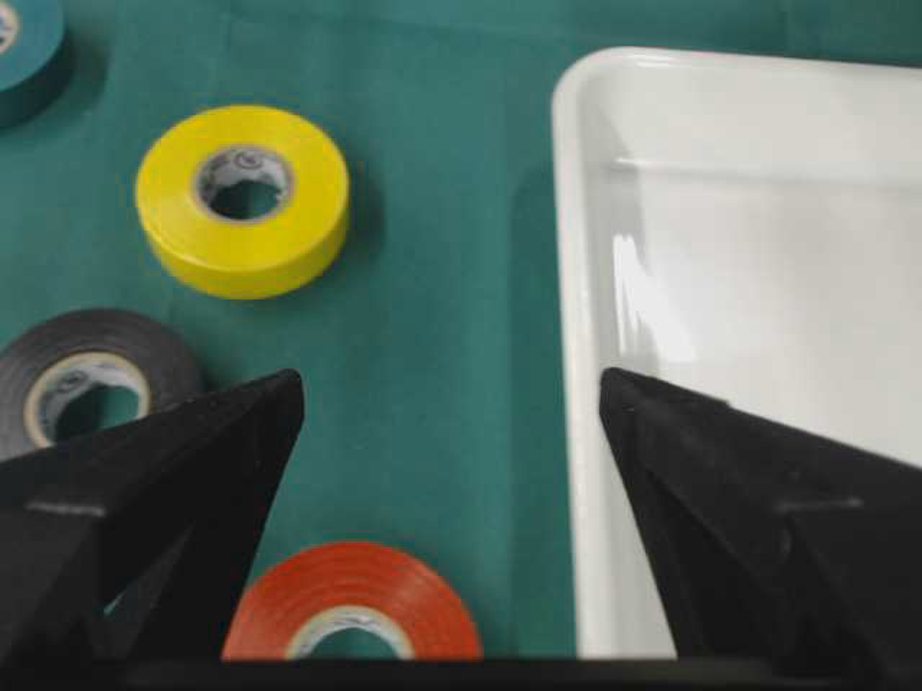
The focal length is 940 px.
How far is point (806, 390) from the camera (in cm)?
32.4
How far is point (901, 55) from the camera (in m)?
0.410
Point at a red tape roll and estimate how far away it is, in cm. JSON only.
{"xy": [337, 586], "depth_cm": 26.5}
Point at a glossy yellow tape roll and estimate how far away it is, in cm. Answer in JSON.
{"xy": [264, 255], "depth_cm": 31.4}
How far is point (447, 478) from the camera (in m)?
0.301
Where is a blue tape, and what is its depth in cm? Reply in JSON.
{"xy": [33, 49], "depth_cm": 35.2}
